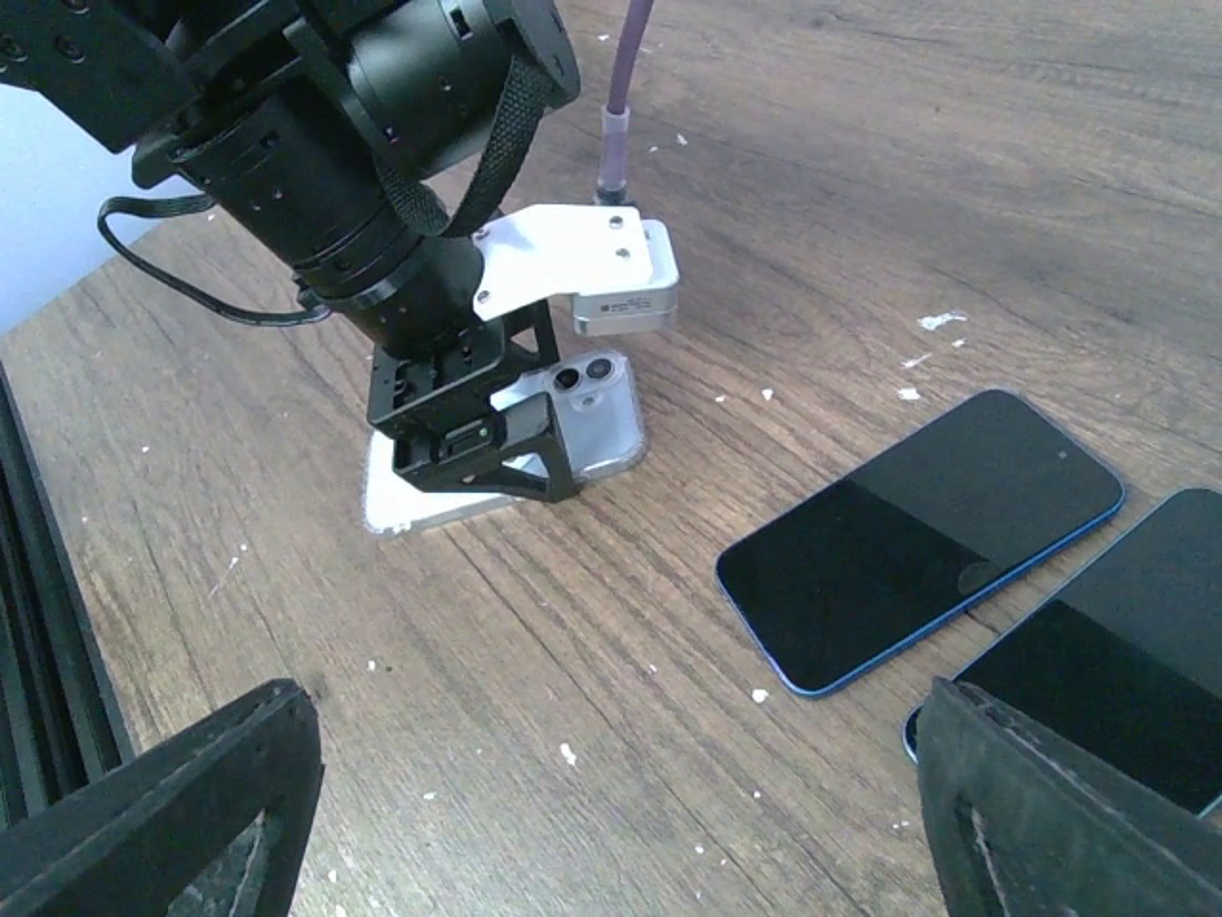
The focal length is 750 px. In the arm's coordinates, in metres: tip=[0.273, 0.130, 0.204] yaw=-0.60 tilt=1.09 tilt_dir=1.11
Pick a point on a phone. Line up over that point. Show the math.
Phone: at (969, 501)
Going straight down, the gripper lands at: (770, 899)
Error right in the image ≈ 0.094 m
Error up in the image ≈ 0.131 m
Image right, in the arm's axes = (cos(yaw), sin(yaw)) = (cos(-0.60), sin(-0.60)) = (0.825, -0.565)
Image up, in the arm's axes = (-sin(yaw), cos(yaw)) = (0.565, 0.825)
Move = error right × image right + error up × image up = 0.094 × (0.825, -0.565) + 0.131 × (0.565, 0.825) = (0.152, 0.055) m
New position = tip + move = (0.273, 0.130) + (0.152, 0.055) = (0.425, 0.185) m
Length of the move = √(0.152² + 0.055²) = 0.162 m
Lined up before the move (within 0.02 m)? 0.162 ≥ 0.02, so no
